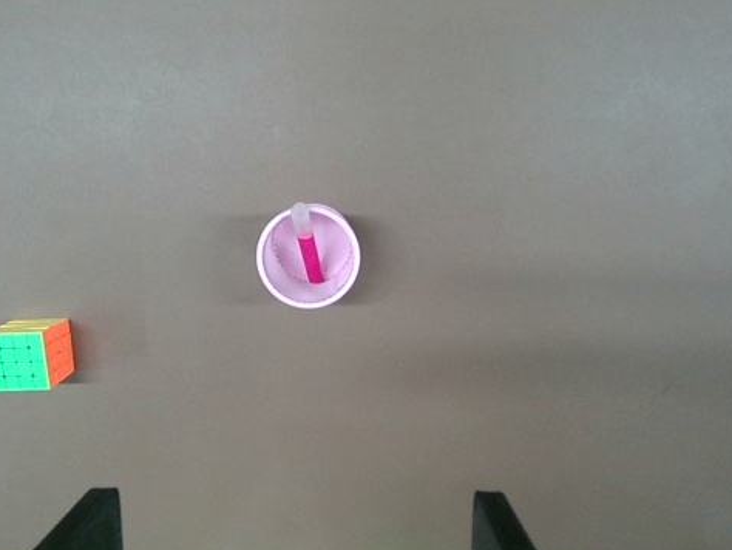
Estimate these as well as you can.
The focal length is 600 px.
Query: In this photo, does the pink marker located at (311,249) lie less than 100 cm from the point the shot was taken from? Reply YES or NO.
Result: YES
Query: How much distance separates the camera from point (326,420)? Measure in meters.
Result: 0.649 m
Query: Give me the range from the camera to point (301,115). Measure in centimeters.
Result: 59.6 cm
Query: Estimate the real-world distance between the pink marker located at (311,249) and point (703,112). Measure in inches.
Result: 16.2 in
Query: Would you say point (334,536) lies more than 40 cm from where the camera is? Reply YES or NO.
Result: YES
